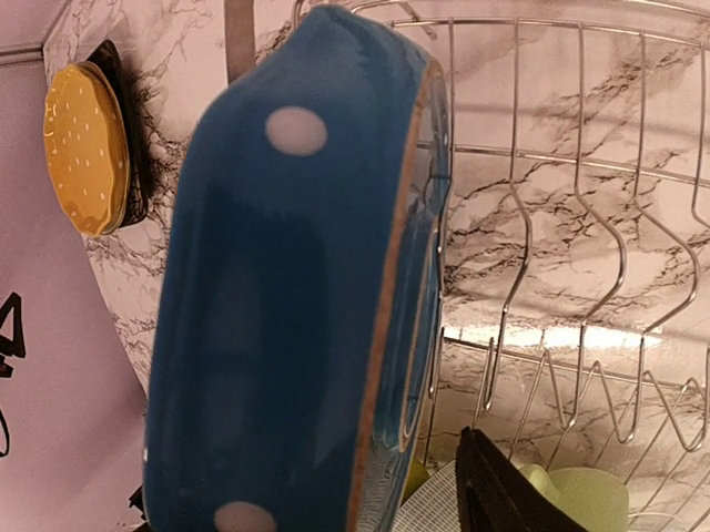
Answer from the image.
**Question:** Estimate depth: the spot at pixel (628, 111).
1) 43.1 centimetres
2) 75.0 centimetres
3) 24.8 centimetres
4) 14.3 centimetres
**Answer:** 4

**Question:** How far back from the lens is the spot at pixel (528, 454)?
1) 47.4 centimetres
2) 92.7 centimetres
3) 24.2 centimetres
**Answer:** 3

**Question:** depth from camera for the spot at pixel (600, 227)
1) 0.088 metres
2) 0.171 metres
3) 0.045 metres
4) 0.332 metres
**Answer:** 2

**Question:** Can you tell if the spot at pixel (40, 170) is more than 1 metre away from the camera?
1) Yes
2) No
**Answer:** 2

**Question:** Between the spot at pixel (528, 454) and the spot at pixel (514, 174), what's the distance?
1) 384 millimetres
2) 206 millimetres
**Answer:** 2

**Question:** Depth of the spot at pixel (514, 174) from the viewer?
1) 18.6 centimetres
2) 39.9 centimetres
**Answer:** 1

